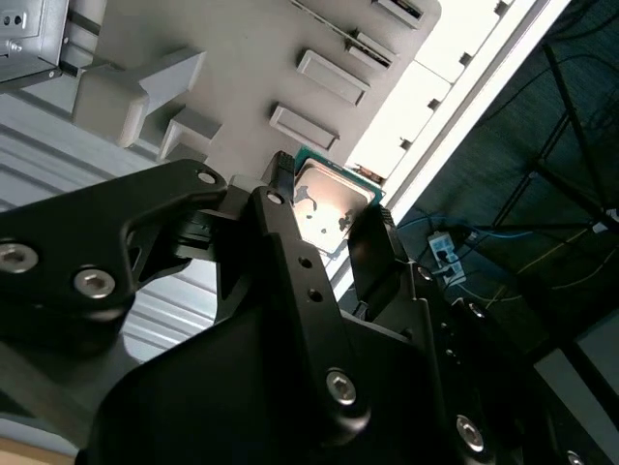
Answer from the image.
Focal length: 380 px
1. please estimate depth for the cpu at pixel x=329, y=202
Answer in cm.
About 15.0 cm
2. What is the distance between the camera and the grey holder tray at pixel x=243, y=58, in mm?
About 296 mm
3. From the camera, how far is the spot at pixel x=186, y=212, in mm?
About 99 mm
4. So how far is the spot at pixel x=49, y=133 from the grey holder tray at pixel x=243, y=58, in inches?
About 7.5 in
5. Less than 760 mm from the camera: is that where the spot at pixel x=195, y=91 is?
Yes
